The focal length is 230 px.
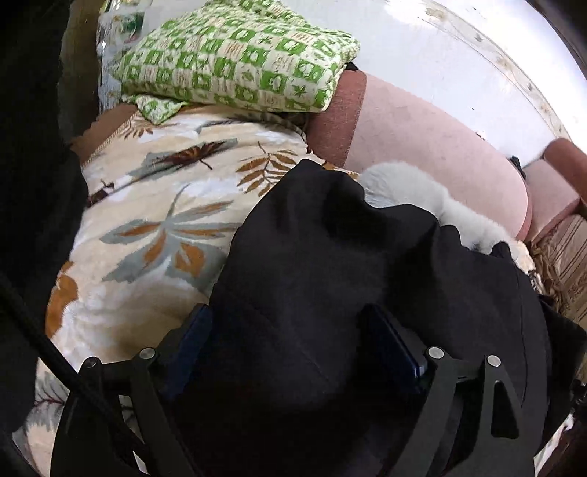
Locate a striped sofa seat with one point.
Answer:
(565, 257)

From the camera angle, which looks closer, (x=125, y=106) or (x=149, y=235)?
(x=149, y=235)

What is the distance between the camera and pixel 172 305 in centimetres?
16.0

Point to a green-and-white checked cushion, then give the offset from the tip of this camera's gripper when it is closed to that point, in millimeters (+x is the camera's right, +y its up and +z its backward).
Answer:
(239, 59), offset (-90, 352, -151)

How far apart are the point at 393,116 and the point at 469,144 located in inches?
9.32

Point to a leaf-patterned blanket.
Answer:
(154, 228)

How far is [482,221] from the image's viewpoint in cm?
27.6

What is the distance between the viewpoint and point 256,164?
0.333 meters

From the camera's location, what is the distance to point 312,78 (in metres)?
0.288

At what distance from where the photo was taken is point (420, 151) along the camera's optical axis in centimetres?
40.7

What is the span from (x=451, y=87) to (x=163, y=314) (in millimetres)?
917

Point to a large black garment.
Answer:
(330, 264)

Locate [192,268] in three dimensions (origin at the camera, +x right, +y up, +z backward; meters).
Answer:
(-0.091, -0.022, -0.193)

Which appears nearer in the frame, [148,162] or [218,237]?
[218,237]

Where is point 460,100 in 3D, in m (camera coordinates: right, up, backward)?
(0.578, 0.496, -0.490)

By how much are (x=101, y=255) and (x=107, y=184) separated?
143 millimetres

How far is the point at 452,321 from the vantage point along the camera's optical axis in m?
0.090

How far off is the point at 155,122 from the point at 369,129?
1.459 feet

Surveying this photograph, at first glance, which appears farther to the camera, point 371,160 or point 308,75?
point 371,160

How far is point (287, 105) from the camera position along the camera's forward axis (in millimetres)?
350

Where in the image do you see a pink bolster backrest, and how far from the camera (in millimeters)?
[422, 147], 403 millimeters

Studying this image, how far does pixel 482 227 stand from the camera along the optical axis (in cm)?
26.9
